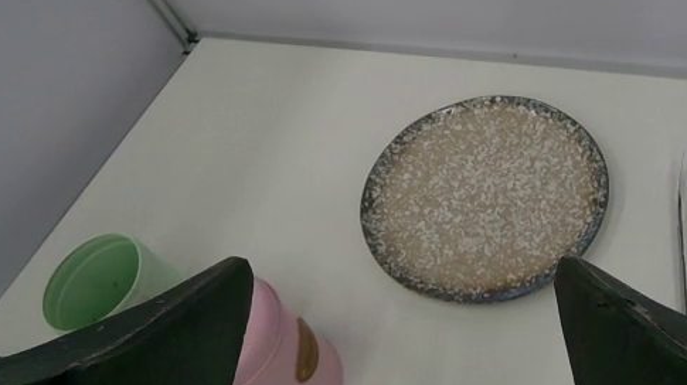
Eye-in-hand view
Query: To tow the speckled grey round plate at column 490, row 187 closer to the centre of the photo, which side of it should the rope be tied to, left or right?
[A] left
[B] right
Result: [A] left
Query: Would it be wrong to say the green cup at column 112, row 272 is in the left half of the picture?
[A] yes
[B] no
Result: [B] no
